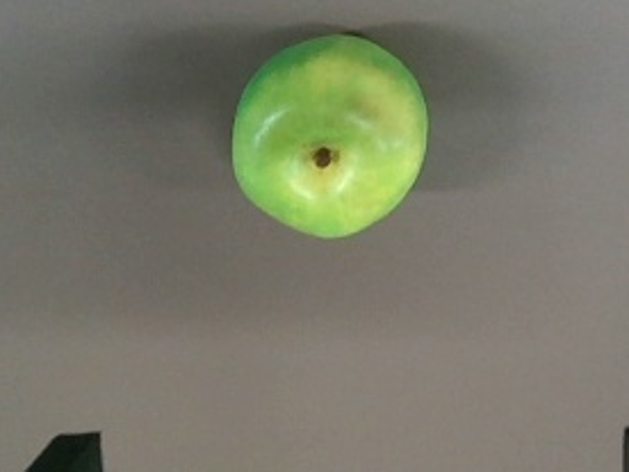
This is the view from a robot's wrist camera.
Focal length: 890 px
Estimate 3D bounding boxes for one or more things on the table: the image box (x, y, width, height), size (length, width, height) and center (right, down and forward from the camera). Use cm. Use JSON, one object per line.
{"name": "green apple", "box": [232, 34, 196, 203], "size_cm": [7.3, 7.1, 6.6], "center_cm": [1.0, -5.0, 36.7]}

